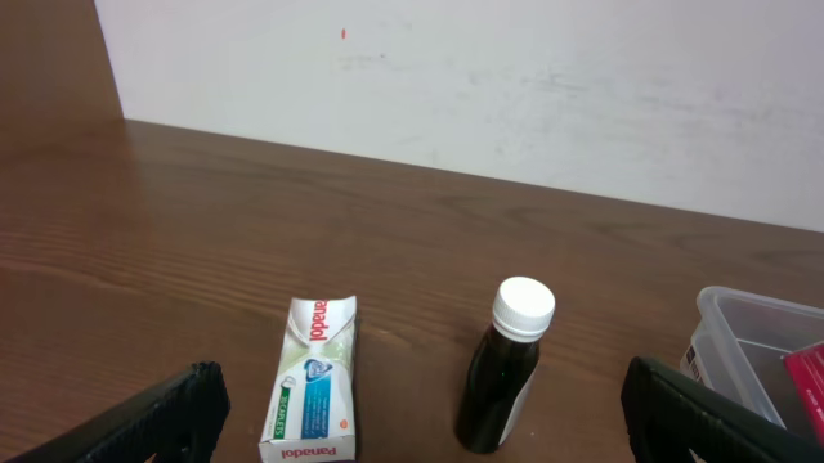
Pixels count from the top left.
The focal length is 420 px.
> Find the left/right offset of the dark bottle relative to the tips of the gripper. Round it. Reply in plain English.
Measured left/right from the fingertips, the dark bottle sits 5 cm to the right.
> Is the gripper lined up with the white cap to within 3.8 cm? True or false?
false
> For the fingertips to meet the white Panadol box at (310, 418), what sideways, vertical and forward/back shift is required? Round it. Reply in plain English.
The fingertips will meet the white Panadol box after a gripper-frame move of 6 cm to the left, 12 cm down and 9 cm forward.
